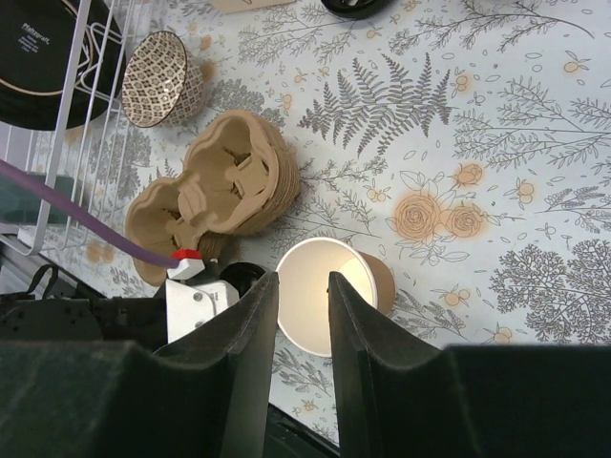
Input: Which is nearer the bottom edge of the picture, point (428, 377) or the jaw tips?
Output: Point (428, 377)
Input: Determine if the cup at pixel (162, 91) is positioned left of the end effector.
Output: Yes
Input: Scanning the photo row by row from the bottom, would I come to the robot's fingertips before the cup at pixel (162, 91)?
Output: Yes
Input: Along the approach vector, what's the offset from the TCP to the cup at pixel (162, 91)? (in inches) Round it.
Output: 15
